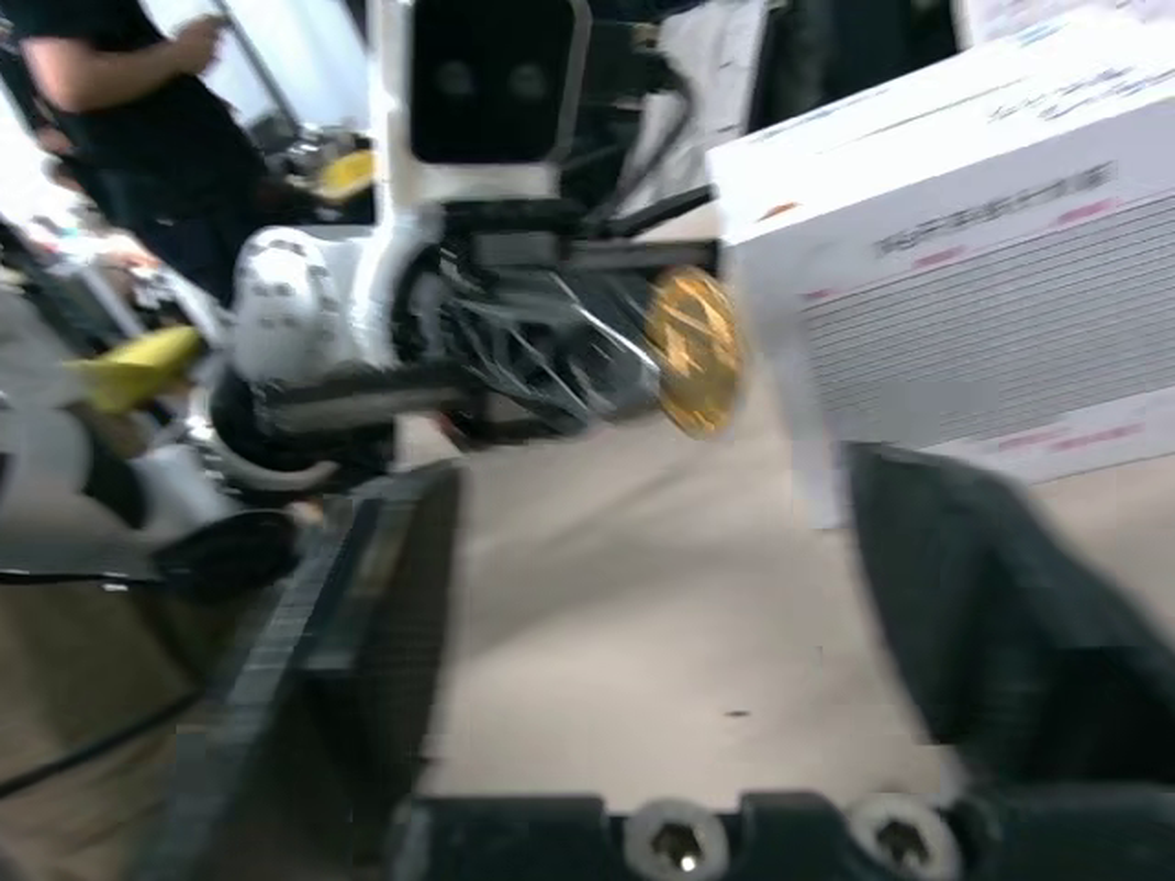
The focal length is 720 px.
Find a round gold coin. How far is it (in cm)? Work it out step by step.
Pixel: (691, 325)
Opposite edges: (680, 268), (713, 431)
Size in pixels = sqrt((713 - 680)**2 + (431 - 268)**2) = 166 px
Real size ~ 2.4 cm
Depth = focal length * real size / size in pixels = 720 * 2.4 / 166 = 10.4 cm
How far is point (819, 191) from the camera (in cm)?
26.0
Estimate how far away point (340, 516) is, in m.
0.075
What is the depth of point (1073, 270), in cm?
23.9
